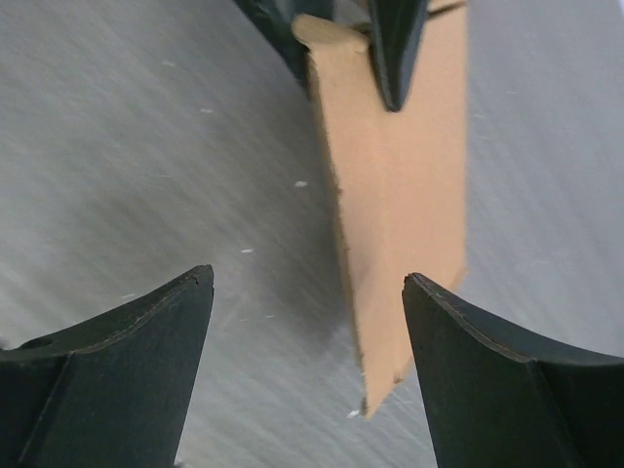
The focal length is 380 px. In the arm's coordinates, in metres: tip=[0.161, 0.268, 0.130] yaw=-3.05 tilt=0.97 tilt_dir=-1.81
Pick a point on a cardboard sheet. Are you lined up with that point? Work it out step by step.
Cardboard sheet: at (395, 165)
Spot straight below the gripper: (234, 262)
Error right in the image ≈ 0.051 m
Error up in the image ≈ 0.052 m
Image right, in the arm's axes = (cos(yaw), sin(yaw)) = (cos(-3.05), sin(-3.05)) = (-0.996, -0.091)
Image up, in the arm's axes = (-sin(yaw), cos(yaw)) = (0.091, -0.996)
Move = error right × image right + error up × image up = 0.051 × (-0.996, -0.091) + 0.052 × (0.091, -0.996) = (-0.046, -0.056) m
Target = tip + move = (0.161, 0.268) + (-0.046, -0.056) = (0.115, 0.212) m
Length of the move = √((-0.046)² + (-0.056)²) = 0.072 m
Lined up (within 0.02 m)? 0.072 ≥ 0.02, so no
